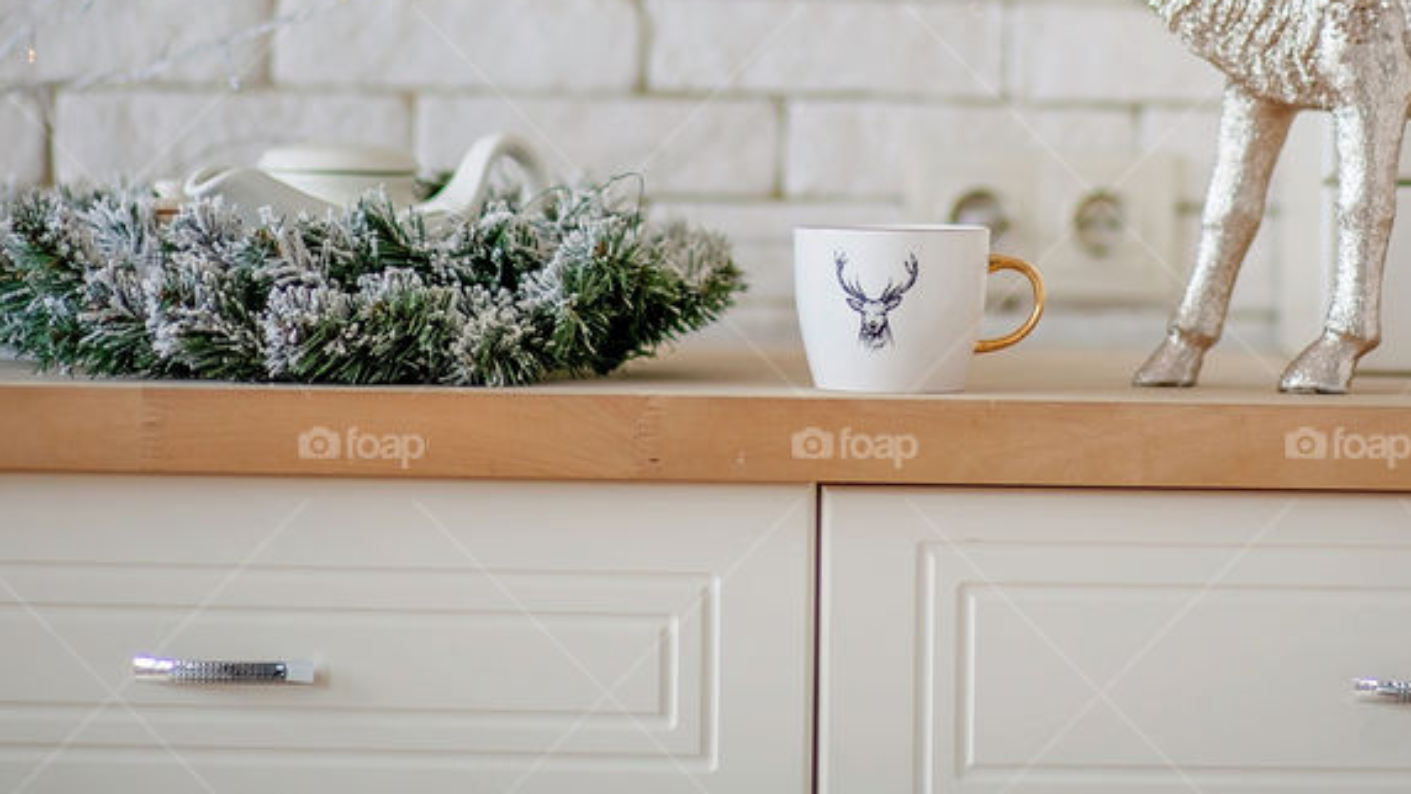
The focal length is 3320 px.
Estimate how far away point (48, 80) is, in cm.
194.2
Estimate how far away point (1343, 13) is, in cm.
160.4
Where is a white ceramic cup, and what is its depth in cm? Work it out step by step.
Position in the image: (899, 306)
Endpoints: (800, 314), (1044, 294)
Span in pixels = √((1044 − 800)² + (314 − 294)²) = 245 px
True span ≈ 11.6 cm
Distance = focal length × true span ÷ span in pixels = 3320 × 11.6 ÷ 245 = 157.2 cm
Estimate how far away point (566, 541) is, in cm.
151.9
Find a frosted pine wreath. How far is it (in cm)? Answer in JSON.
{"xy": [302, 287], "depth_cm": 155.1}
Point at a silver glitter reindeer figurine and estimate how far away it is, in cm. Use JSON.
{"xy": [1394, 6], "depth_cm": 160.6}
